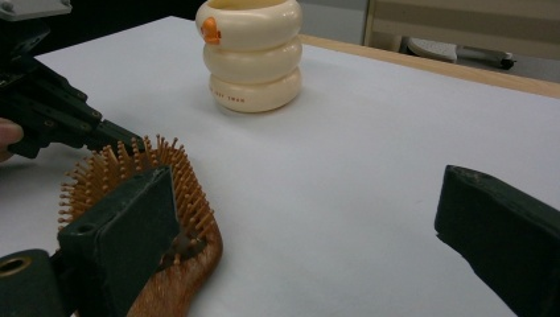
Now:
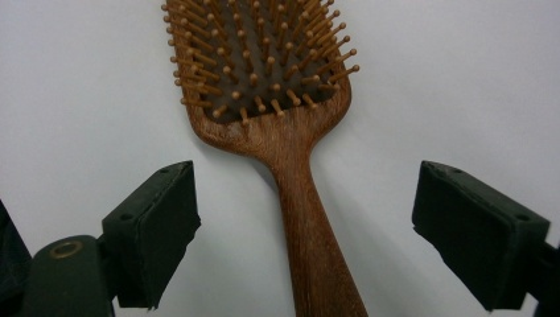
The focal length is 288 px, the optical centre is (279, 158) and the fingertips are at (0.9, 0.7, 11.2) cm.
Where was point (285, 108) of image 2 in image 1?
[161, 270]
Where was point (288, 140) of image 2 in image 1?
[161, 299]
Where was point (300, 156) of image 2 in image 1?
[172, 311]
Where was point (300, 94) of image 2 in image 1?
[172, 255]
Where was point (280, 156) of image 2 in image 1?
[153, 315]
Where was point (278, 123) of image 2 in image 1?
[153, 285]
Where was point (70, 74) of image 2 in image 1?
out of view
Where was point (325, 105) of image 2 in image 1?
[197, 258]
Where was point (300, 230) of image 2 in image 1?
out of view
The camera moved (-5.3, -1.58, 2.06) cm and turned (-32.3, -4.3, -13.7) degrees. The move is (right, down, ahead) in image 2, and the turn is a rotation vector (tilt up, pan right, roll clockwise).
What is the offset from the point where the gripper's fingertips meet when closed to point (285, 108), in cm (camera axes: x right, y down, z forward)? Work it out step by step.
Match in image 1: (161, 270)
Lens distortion: small
With the camera's turn undone = (161, 270) rotated by (32.3, 4.3, 13.7) degrees = (186, 76)
Disparity in x = 186 - 285 = -99 px
Pixels from centre = 186 - 279 = -93 px
Depth = (focal length · move right - pixels from centre · move ahead) / disparity = (288 · (-5.3) - (-93) · 2.06) / (-99) = (-1526.4 - (-191.58)) / (-99) = -1334.82 / (-99) = 13.5 cm
Right of the camera = (x - centre x) · depth / focal length = (285 - 279) · 13.5 / 288 = 0.3 cm
Down from the camera = (y - centre y) · depth / focal length = (108 - 158) · 13.5 / 288 = -2.3 cm
From the fingertips = (right, down, depth) - fingertips = (0.3, -2.3, 13.5) - (0.9, 0.7, 11.2) = (-0.6, -3.0, 2.3) cm
Would the fingertips close on that exact spot? no
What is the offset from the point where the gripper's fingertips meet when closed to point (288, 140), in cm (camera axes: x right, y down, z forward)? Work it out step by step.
Match in image 1: (161, 299)
Lens distortion: small
With the camera's turn undone = (161, 299) rotated by (32.3, 4.3, 13.7) degrees = (185, 101)
Disparity in x = 185 - 288 = -103 px
Pixels from centre = 185 - 279 = -94 px
Depth = (focal length · move right - pixels from centre · move ahead) / disparity = (288 · (-5.3) - (-94) · 2.06) / (-103) = (-1526.4 - (-193.64)) / (-103) = -1332.76 / (-103) = 12.9 cm
Right of the camera = (x - centre x) · depth / focal length = (288 - 279) · 12.9 / 288 = 0.4 cm
Down from the camera = (y - centre y) · depth / focal length = (140 - 158) · 12.9 / 288 = -0.8 cm
From the fingertips = (right, down, depth) - fingertips = (0.4, -0.8, 12.9) - (0.9, 0.7, 11.2) = (-0.5, -1.5, 1.7) cm
Would the fingertips close on that exact spot? no
